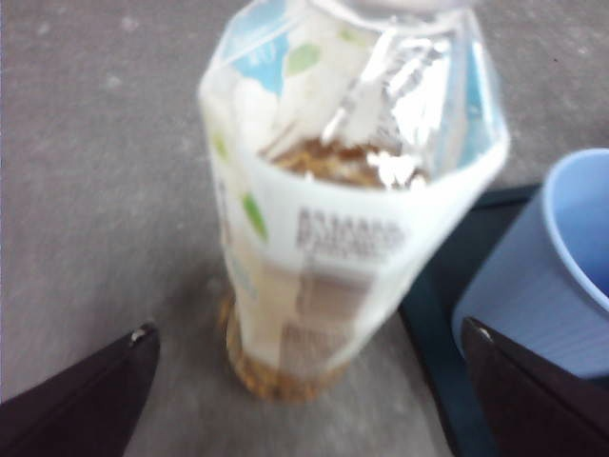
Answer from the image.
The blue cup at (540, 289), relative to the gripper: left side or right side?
Pretty sure it's right.
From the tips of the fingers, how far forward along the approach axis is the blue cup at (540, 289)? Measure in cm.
About 3.2 cm.
